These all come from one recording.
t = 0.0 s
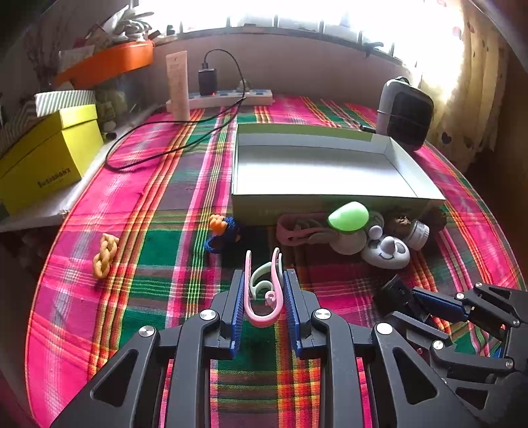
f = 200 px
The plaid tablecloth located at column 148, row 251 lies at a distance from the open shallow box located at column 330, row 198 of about 0.159 m.
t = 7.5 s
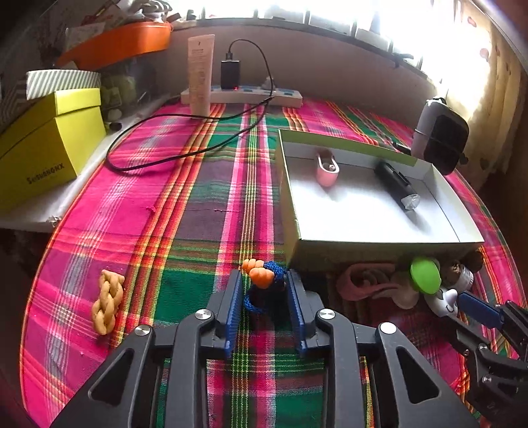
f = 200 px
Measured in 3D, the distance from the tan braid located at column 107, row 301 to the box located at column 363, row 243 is 0.162 m.
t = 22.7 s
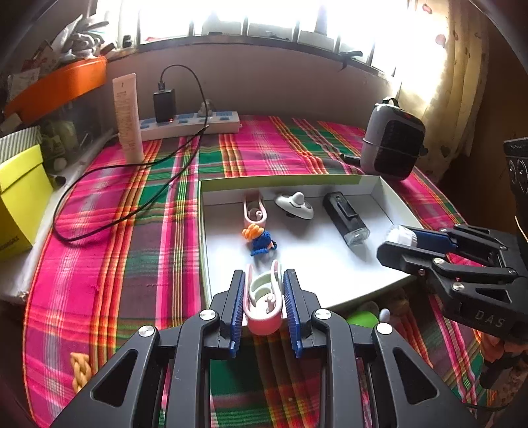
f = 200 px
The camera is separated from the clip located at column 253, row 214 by 0.198 m.
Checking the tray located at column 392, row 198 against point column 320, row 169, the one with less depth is the tray located at column 392, row 198.
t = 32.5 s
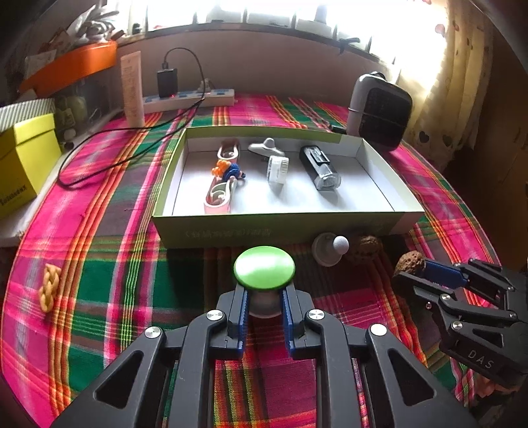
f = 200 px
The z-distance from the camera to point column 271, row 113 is 0.365 m.
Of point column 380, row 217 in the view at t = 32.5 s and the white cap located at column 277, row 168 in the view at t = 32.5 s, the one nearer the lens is point column 380, row 217 in the view at t = 32.5 s.
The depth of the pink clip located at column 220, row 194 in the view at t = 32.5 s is 0.168 m.
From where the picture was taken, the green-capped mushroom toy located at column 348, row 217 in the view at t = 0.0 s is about 0.142 m away.
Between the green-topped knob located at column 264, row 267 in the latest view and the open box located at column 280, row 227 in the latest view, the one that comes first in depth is the green-topped knob.
